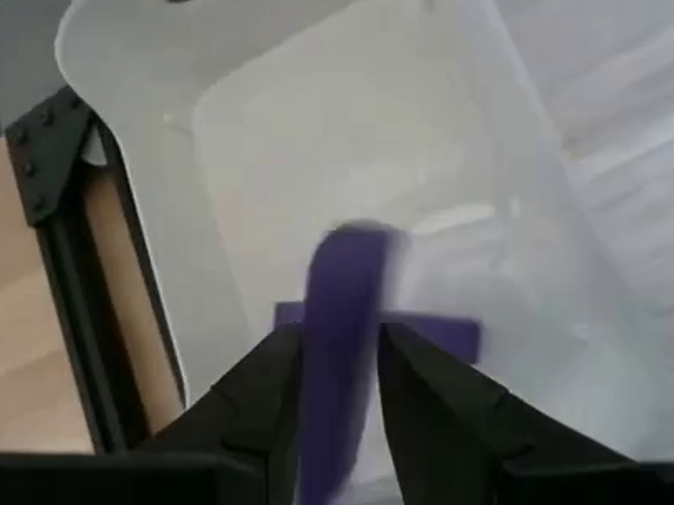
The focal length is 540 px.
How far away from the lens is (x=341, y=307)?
0.114 meters

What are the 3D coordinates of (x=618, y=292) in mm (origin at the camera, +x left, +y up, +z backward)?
(-101, -14, -206)

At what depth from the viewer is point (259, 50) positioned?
24.9 centimetres

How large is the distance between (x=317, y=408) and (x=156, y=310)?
0.513 feet

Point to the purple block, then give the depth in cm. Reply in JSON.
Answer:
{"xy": [340, 350], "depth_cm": 11.5}

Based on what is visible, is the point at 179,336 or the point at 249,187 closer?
the point at 179,336

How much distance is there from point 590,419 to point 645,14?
0.151 meters

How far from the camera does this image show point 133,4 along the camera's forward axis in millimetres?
198

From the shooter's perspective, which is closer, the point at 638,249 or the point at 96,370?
the point at 638,249

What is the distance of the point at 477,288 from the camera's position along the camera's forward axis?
0.717 ft

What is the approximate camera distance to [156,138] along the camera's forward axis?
0.743 ft

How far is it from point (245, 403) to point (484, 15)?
21.1cm

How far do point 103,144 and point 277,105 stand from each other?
0.091 meters

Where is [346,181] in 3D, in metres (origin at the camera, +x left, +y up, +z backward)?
(-0.003, 0.031, -0.237)

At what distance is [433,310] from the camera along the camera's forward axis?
22.2cm

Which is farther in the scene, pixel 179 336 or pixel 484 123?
pixel 484 123

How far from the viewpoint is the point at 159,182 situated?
0.216m

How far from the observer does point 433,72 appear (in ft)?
0.760
